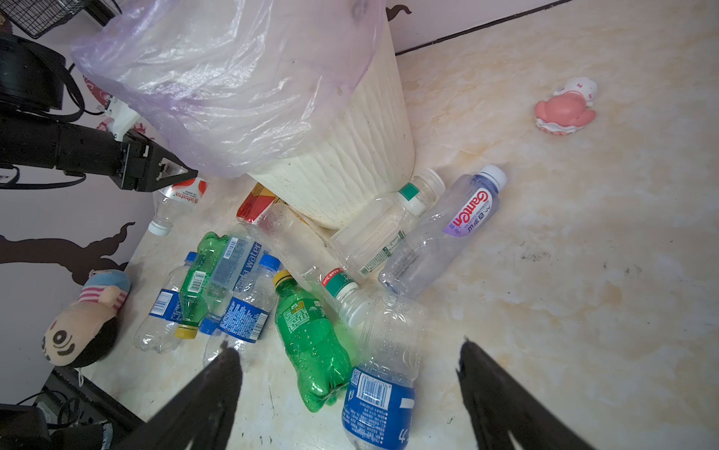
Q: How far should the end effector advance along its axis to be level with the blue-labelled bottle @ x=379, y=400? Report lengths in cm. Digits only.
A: 7.1
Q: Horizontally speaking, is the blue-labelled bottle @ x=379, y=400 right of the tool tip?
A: yes
